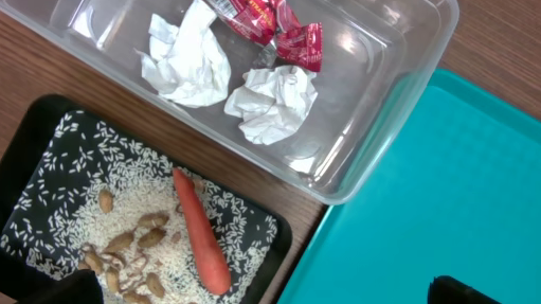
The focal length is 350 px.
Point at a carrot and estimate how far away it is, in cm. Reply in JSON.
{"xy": [212, 263], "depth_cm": 32.8}
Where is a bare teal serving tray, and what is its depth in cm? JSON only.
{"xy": [474, 209], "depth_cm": 36.8}
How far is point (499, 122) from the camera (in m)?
0.36
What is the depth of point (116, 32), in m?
0.34
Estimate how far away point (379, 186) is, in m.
0.36
